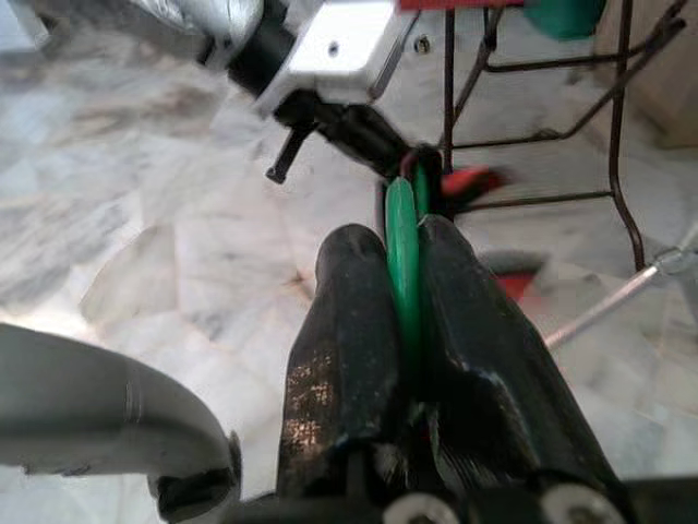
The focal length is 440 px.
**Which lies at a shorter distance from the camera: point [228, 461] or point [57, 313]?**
Point [228, 461].

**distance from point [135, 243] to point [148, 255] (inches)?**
2.9 in.

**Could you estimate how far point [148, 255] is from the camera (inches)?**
45.3 in.

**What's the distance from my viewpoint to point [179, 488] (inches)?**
15.1 in.

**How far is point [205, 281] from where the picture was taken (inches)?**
42.3 in.

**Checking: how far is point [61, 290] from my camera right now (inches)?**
42.8 in.

